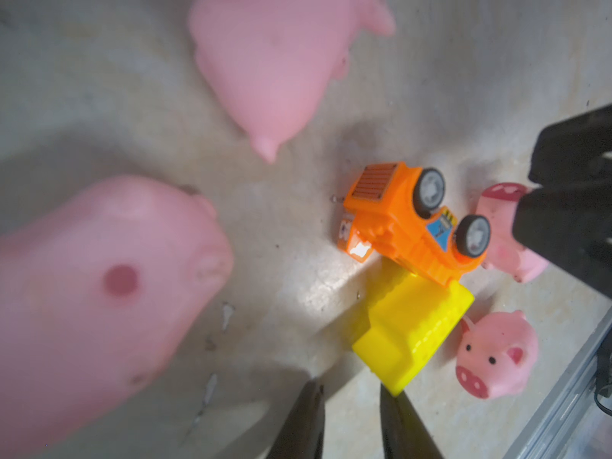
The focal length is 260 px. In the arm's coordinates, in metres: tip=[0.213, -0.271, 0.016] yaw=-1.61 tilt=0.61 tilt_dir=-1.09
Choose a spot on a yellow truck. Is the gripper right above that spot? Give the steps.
Yellow truck: at (409, 333)
Where the gripper would land: (338, 378)
Error right in the picture ≈ 0.009 m
Error up in the picture ≈ 0.026 m
Picture right, in the arm's axes = (cos(yaw), sin(yaw)) = (cos(-1.61), sin(-1.61)) = (-0.039, -0.999)
Picture up, in the arm's axes = (-sin(yaw), cos(yaw)) = (0.999, -0.039)
Move = error right * picture right + error up * picture up = 0.009 * (-0.039, -0.999) + 0.026 * (0.999, -0.039) = (0.026, -0.010) m
Goal = tip + move = (0.213, -0.271) + (0.026, -0.010) = (0.239, -0.281) m
Distance to move = sqrt(0.026^2 + (-0.010)^2) = 0.028 m
Lined up (within 0.02 m)? 0.028 >= 0.02, so no
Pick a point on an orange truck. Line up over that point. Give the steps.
Orange truck: at (405, 222)
Where the gripper would land: (338, 378)
Error right in the picture ≈ 0.004 m
Error up in the picture ≈ 0.058 m
Picture right, in the arm's axes = (cos(yaw), sin(yaw)) = (cos(-1.61), sin(-1.61)) = (-0.039, -0.999)
Picture up, in the arm's axes = (-sin(yaw), cos(yaw)) = (0.999, -0.039)
Move = error right * picture right + error up * picture up = 0.004 * (-0.039, -0.999) + 0.058 * (0.999, -0.039) = (0.058, -0.006) m
Goal = tip + move = (0.213, -0.271) + (0.058, -0.006) = (0.271, -0.277) m
Distance to move = sqrt(0.058^2 + (-0.006)^2) = 0.058 m
Lined up before moving (within 0.02 m)? 0.058 >= 0.02, so no
